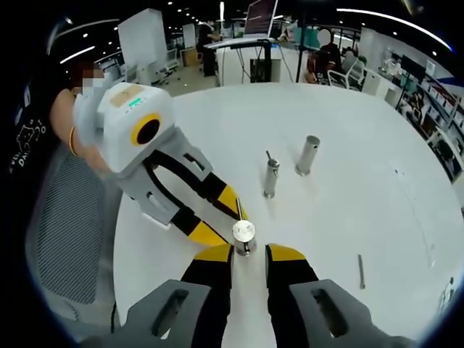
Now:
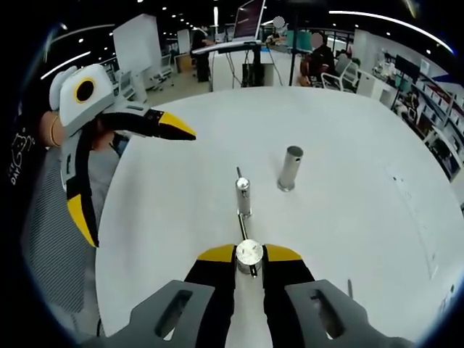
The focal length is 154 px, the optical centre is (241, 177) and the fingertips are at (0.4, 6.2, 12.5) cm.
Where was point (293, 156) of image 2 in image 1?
[311, 144]
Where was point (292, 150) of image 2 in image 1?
[310, 139]
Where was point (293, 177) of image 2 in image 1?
[310, 164]
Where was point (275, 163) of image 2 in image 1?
[291, 151]
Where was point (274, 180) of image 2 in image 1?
[292, 166]
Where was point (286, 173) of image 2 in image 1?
[304, 159]
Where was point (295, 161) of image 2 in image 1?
[313, 148]
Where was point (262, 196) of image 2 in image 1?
[283, 179]
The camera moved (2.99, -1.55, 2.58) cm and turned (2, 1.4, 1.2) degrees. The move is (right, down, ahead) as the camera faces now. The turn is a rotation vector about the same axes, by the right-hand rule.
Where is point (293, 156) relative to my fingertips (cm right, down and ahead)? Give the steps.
In image 1: (311, 144)
Lens distortion: too large to triangulate
Depth: about 16.2 cm
Right of the camera: about 5.7 cm
Down from the camera: about -2.3 cm
From the fingertips = (right, down, depth) - fingertips = (5.7, -2.3, 16.2) - (0.4, 6.2, 12.5) = (5.3, -8.5, 3.7) cm
Between the fingers? no
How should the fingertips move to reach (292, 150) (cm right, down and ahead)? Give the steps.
In image 1: (310, 139)
Lens distortion: too large to triangulate
Depth: about 16.7 cm
Right of the camera: about 5.8 cm
Down from the camera: about -3.1 cm
From the fingertips = (right, down, depth) - fingertips = (5.8, -3.1, 16.7) - (0.4, 6.2, 12.5) = (5.4, -9.3, 4.2) cm
Between the fingers? no
